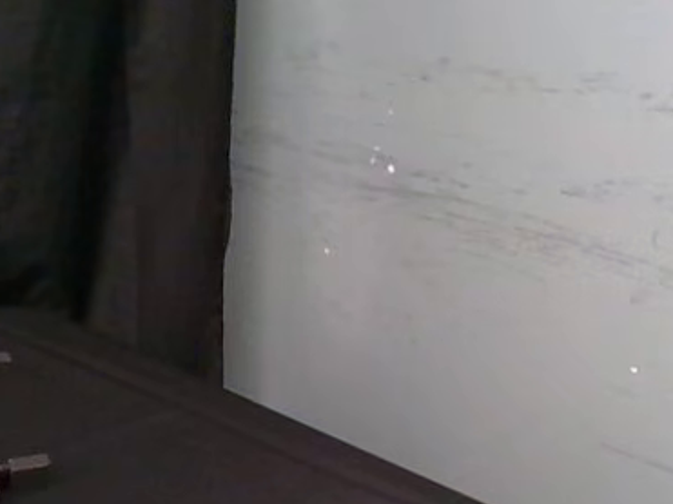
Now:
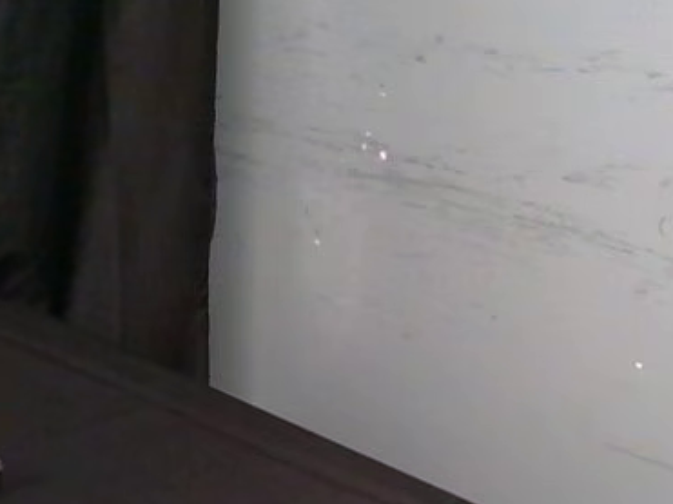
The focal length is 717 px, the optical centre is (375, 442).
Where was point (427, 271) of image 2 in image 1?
[432, 279]
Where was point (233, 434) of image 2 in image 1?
[249, 434]
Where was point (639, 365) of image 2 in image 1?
[634, 370]
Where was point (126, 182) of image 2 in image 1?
[145, 194]
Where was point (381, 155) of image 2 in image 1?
[389, 168]
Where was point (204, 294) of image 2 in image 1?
[218, 301]
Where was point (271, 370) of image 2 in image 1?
[281, 374]
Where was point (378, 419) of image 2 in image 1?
[385, 421]
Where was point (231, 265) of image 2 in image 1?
[243, 272]
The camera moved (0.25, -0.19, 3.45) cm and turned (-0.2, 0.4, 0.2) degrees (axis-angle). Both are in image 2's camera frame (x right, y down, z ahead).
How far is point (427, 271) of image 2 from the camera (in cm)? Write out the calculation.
Same point in image 1: (432, 279)
Lens distortion: small
With the camera's turn undone = (432, 279) rotated by (0.2, -0.4, -0.2) degrees = (426, 276)
Parallax in y = 276 - 271 = 5 px, too small to triangulate
Depth by eye ~ 76.7 cm
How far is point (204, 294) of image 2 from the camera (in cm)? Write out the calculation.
Same point in image 1: (218, 301)
Lens distortion: small
With the camera's turn undone = (218, 301) rotated by (0.2, -0.4, -0.2) degrees = (212, 299)
Parallax in x = 212 - 204 = 8 px, too small to triangulate
Depth by eye ~ 80.7 cm
